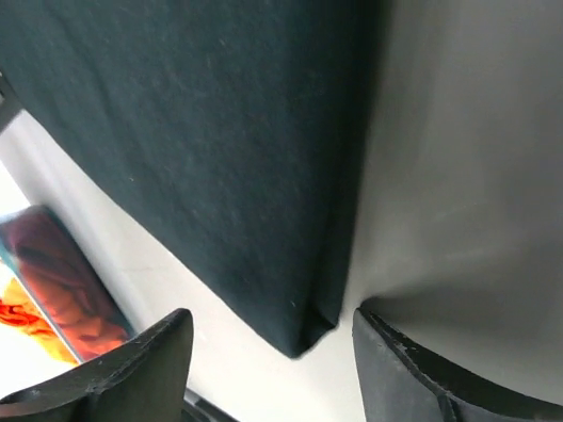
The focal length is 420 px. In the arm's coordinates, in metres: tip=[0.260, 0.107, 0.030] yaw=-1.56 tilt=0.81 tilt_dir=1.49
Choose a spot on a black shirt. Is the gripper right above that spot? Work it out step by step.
Black shirt: pixel (300, 336)
Going straight down, the gripper lands at: (290, 302)
Error right in the picture ~ 0.005 m
Error up in the picture ~ -0.015 m
Picture right, in the arm's axes = (cos(yaw), sin(yaw)) = (cos(-1.56), sin(-1.56)) = (0.011, -1.000)
Picture up, in the arm's axes = (-sin(yaw), cos(yaw)) = (1.000, 0.011)
Move = error right * picture right + error up * picture up = 0.005 * (0.011, -1.000) + (-0.015) * (1.000, 0.011) = (-0.015, -0.005) m
Goal = tip + move = (0.260, 0.107) + (-0.015, -0.005) = (0.245, 0.102) m
Length of the move = sqrt((-0.015)**2 + (-0.005)**2) = 0.016 m
Lined up (within 0.02 m)? 0.016 < 0.02, so yes
